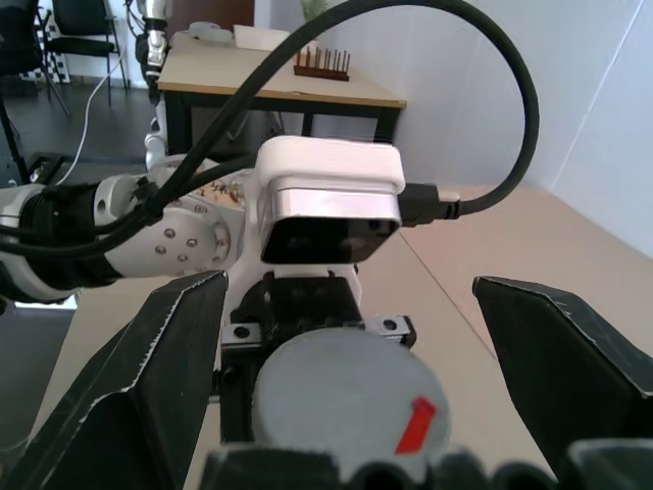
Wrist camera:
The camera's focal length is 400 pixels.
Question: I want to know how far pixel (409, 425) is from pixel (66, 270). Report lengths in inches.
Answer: Roughly 8.8 in in a straight line.

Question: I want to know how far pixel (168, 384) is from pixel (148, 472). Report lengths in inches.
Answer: Roughly 0.5 in in a straight line.

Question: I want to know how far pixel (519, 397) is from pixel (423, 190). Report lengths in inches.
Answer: Roughly 3.1 in in a straight line.

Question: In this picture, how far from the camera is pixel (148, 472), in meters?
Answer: Pixel (148, 472) sits about 0.063 m away.

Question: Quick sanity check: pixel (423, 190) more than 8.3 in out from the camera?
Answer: no

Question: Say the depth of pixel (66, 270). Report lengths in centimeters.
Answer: Somewhere near 23.7 cm.

